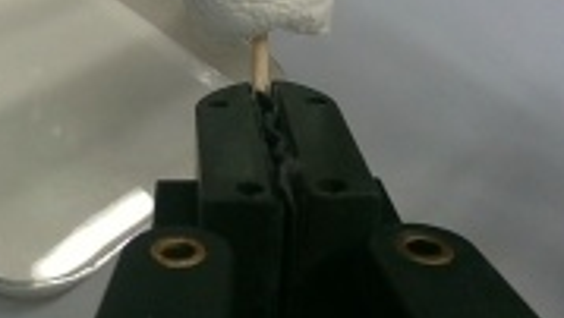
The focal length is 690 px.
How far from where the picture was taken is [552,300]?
0.267 metres

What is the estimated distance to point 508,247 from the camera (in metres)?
0.278

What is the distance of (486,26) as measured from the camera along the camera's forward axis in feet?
1.272

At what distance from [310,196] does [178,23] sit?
0.751ft

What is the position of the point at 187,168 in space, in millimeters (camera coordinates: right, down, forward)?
(-36, 3, 252)

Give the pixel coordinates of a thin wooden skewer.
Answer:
[256,64]

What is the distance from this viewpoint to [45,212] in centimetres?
22.0

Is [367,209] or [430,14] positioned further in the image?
[430,14]

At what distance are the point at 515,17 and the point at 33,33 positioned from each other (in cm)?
27.0

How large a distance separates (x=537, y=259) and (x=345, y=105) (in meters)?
0.097

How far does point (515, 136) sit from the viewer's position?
1.076 ft

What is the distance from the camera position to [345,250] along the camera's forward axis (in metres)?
0.080

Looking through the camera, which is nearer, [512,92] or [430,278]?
[430,278]

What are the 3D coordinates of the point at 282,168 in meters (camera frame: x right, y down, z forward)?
(0.000, 0.001, 0.088)

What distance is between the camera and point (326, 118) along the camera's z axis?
9.7cm

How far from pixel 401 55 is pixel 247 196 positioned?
278mm

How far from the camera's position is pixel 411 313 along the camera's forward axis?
6.5 cm

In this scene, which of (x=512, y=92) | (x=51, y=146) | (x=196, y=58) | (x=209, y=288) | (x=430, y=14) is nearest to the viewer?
(x=209, y=288)
